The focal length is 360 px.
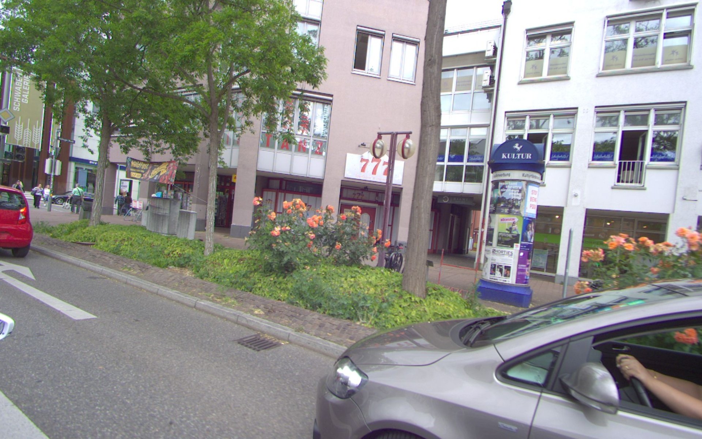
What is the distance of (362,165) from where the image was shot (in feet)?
59.6

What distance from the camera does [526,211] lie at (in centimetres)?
932

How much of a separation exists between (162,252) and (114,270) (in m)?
1.10

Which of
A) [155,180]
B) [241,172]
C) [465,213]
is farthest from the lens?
[465,213]

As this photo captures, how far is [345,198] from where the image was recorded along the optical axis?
2122 centimetres

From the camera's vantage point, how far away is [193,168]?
2026 cm

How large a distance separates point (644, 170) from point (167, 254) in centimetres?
1611

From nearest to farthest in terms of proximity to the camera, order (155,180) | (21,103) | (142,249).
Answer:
(142,249), (155,180), (21,103)

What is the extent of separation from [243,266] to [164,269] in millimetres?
1848

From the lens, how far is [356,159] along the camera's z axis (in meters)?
18.1

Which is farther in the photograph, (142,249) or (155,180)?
(155,180)

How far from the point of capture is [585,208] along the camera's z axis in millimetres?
14071

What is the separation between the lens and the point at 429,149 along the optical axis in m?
5.98

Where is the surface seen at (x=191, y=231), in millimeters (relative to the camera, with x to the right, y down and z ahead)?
(-4988, 56, 11158)

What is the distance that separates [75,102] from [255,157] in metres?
6.94

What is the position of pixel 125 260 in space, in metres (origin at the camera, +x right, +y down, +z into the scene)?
(-4.93, 0.65, 7.83)

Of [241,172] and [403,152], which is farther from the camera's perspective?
[241,172]

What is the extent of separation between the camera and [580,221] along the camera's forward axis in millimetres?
14168

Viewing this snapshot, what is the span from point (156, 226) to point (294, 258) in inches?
297

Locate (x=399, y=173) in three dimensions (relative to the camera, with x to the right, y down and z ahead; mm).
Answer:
(2426, -2779, 18540)

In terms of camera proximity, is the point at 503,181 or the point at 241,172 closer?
the point at 503,181

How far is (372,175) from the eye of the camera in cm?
1827

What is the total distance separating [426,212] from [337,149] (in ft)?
41.3
